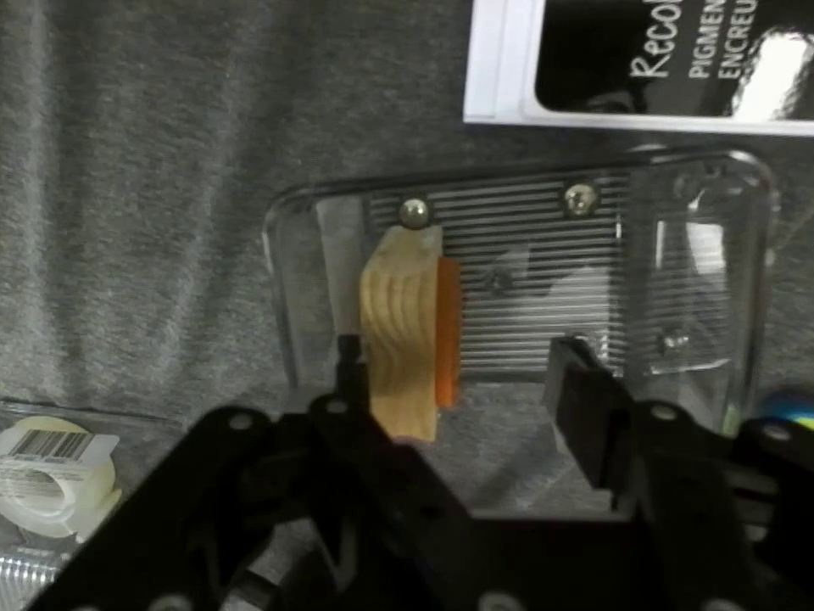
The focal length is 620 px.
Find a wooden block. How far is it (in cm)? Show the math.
Position in the image: (398, 281)
Edges: (361, 331), (435, 334)
Apparent size = sqrt((435 - 361)**2 + (334 - 331)**2) = 74 px
Physical size ~ 2.0 cm
Distance = focal length * physical size / apparent size = 620 * 2.0 / 74 = 16.8 cm
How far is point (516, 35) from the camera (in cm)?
17.0
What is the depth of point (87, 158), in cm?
22.4
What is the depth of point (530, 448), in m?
0.238
